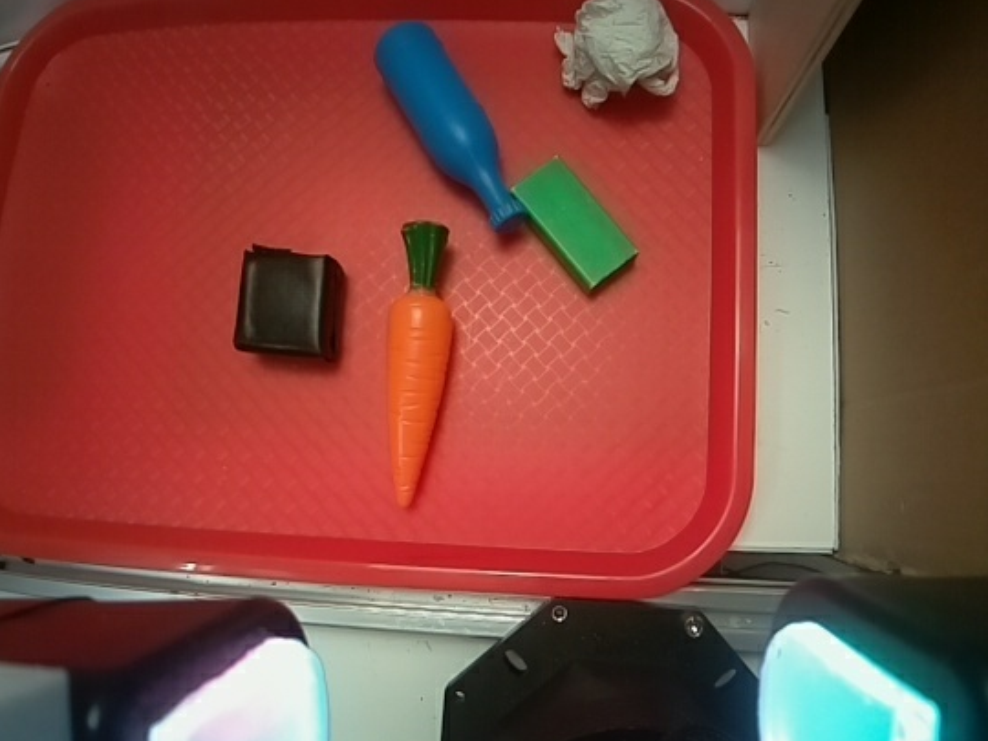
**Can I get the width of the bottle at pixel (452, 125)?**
0.033m.

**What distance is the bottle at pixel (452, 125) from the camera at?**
0.277m.

